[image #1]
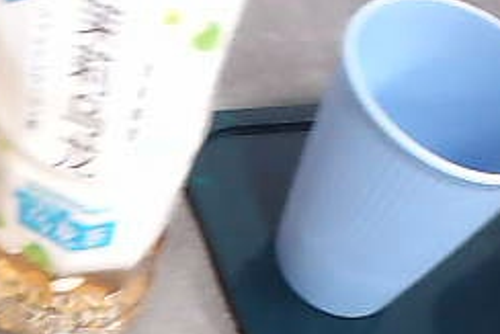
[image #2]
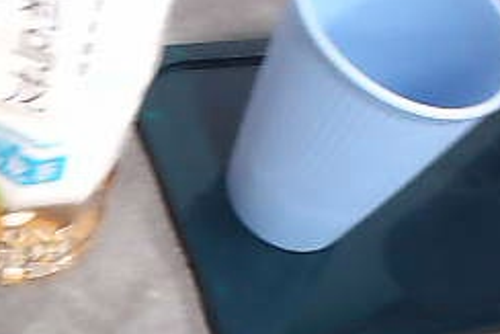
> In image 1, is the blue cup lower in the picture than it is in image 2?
Yes.
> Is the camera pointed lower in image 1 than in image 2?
No.
